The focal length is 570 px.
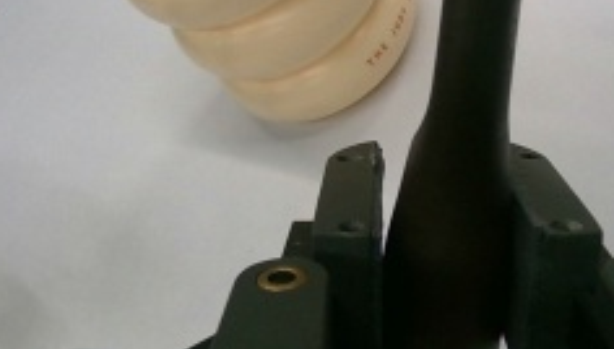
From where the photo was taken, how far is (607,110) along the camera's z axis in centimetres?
19.5

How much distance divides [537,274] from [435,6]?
217 mm

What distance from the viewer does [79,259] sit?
1.007 ft

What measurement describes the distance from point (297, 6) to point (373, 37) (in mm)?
38

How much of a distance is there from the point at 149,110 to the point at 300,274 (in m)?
0.282

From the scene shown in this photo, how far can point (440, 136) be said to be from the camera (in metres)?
0.083

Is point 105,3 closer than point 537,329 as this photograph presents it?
No

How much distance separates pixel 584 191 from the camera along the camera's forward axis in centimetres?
18.5

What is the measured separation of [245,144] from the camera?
0.286m

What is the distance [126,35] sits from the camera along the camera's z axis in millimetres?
397

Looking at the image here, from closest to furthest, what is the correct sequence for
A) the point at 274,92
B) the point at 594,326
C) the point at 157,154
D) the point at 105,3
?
1. the point at 594,326
2. the point at 274,92
3. the point at 157,154
4. the point at 105,3

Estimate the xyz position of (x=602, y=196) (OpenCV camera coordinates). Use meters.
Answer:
(0.101, 0.007, 0.181)

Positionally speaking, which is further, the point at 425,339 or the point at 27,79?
the point at 27,79

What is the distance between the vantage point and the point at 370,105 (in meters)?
0.257

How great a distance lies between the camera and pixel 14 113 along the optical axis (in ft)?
1.376

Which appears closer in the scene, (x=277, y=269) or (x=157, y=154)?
(x=277, y=269)

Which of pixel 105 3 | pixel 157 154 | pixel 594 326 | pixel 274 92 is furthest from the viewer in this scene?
pixel 105 3

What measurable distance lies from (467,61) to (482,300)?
0.037m

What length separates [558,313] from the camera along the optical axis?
7.6cm

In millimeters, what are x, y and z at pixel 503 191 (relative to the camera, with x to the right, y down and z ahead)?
(30, 3, 84)

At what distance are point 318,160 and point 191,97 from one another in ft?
0.346

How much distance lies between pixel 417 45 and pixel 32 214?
239mm

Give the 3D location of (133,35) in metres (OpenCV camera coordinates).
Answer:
(-0.110, -0.090, 0.392)
